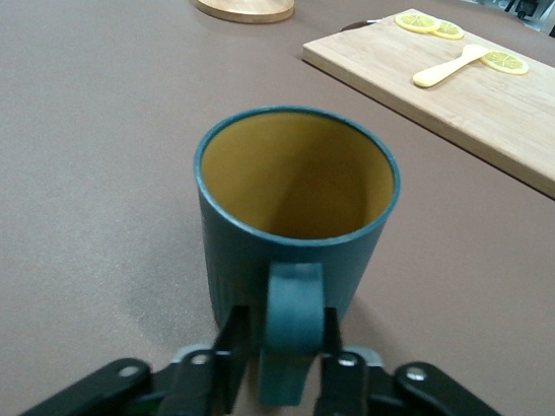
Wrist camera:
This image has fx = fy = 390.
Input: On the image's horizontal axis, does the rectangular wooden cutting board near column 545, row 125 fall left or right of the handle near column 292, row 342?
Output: right
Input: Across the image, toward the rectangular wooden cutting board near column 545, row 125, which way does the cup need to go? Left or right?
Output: right
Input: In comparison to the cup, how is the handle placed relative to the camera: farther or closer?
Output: closer
